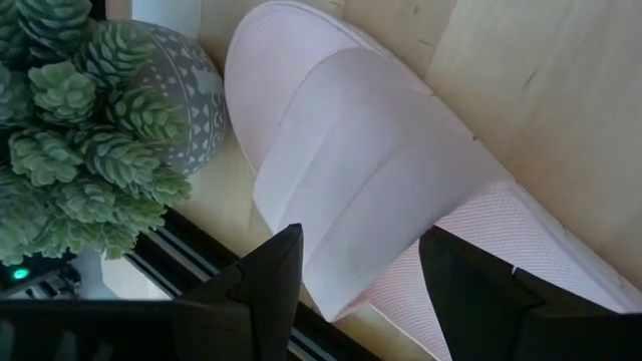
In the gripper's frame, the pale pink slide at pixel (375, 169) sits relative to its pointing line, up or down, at 2 cm up.
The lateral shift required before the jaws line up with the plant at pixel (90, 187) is 10 cm to the left.
